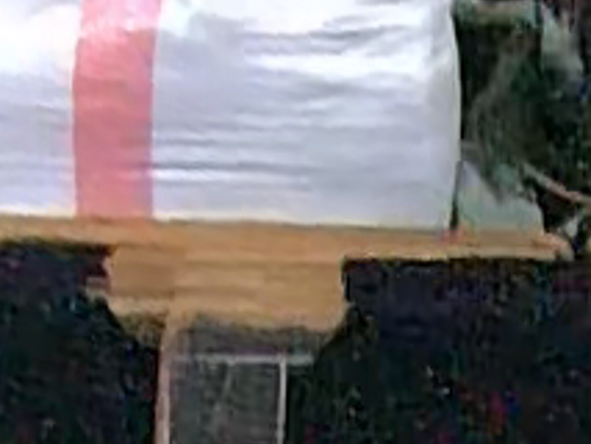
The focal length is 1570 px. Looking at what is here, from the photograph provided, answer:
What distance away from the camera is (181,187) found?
1.475 m

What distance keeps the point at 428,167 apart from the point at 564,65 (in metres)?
0.690

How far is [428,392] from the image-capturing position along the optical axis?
1.428 meters

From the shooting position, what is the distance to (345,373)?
1.399m

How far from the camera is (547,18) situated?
2000mm

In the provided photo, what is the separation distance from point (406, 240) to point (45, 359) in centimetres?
34.0

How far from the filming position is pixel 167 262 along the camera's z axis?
1.429 meters

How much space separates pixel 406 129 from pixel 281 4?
160 millimetres

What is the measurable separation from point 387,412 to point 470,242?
0.174 metres

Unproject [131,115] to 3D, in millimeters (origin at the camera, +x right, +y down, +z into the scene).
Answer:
(-139, -91, 1350)

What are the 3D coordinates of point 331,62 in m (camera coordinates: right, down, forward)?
(0.031, -0.139, 1.364)

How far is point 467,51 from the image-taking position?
2.186 meters

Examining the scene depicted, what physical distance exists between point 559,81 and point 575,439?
0.737 m

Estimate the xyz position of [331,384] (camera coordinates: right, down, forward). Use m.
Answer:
(0.032, 0.145, 1.402)

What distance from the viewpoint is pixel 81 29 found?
1328 millimetres

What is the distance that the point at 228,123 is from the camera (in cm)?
142.8

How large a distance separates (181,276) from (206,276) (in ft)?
0.074

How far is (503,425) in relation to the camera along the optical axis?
1.461 m
